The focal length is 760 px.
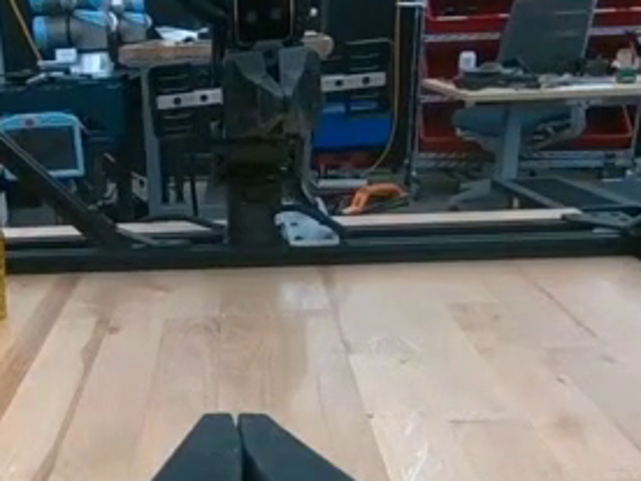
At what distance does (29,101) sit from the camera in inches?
103.50

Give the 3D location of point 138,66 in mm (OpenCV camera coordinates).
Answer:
(-682, -646, 2778)

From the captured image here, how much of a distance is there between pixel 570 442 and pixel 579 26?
12.518 ft

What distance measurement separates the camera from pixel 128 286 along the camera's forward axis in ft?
2.297

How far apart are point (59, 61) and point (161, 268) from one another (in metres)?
2.230

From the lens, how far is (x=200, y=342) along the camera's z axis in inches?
22.69

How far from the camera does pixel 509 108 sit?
11.366ft

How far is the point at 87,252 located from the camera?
0.745 meters

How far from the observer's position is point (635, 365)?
0.558m

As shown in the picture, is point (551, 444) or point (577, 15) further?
point (577, 15)

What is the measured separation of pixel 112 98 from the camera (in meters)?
2.666

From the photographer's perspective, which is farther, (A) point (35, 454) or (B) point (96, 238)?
(B) point (96, 238)

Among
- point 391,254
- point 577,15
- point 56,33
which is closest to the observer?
point 391,254

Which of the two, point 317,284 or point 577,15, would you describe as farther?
point 577,15

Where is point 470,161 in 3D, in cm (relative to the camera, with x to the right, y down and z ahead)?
(74.6, -39.9, 420.7)

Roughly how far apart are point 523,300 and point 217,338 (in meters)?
0.265

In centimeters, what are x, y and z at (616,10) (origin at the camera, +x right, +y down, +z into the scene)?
(151.7, -119.9, 448.7)

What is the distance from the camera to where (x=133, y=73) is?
9.078ft

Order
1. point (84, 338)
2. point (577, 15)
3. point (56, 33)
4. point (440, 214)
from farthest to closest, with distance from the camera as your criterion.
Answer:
point (577, 15) > point (56, 33) > point (440, 214) > point (84, 338)

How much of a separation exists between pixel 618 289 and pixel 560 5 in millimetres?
3595

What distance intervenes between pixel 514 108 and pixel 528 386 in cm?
308.1

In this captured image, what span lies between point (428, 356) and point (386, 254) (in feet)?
0.731

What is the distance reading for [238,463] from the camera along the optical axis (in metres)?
0.084
